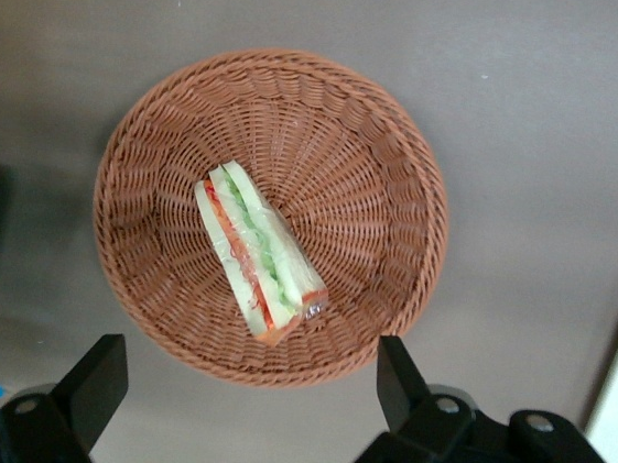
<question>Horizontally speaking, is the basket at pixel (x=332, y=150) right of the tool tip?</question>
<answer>yes</answer>
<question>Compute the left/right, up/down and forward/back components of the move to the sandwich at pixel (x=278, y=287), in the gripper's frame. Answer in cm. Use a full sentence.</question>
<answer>The hand-frame displacement from the fingertips to the sandwich at pixel (x=278, y=287) is 0.7 cm to the right, 2.8 cm down and 13.3 cm forward.</answer>
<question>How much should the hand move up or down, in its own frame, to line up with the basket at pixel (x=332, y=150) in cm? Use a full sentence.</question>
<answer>In the end effector frame, the vertical misalignment between the approach axis and the basket at pixel (x=332, y=150) is 6.4 cm up.</answer>
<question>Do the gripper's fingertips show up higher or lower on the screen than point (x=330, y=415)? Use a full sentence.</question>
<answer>In the picture, the gripper's fingertips appear higher than point (x=330, y=415).</answer>
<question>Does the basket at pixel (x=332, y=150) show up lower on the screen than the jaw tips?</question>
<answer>No.</answer>
